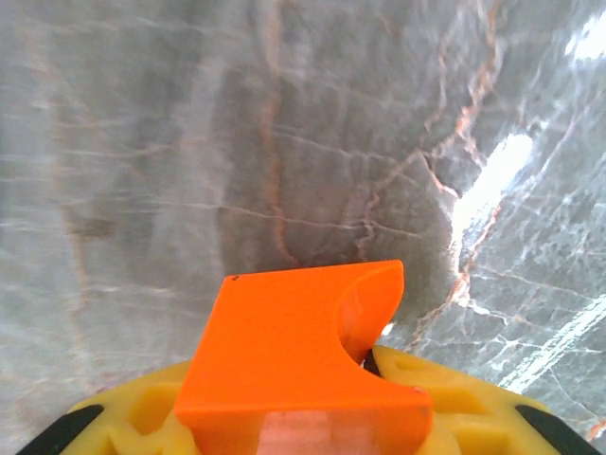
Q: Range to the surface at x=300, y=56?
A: About 6.8 cm
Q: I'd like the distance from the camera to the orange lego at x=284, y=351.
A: About 6.4 cm
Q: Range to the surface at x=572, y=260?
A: About 8.2 cm
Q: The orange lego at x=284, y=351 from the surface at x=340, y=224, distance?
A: About 3.2 cm
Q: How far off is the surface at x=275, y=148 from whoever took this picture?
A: About 7.7 cm
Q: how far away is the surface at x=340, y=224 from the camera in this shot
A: About 8.4 cm
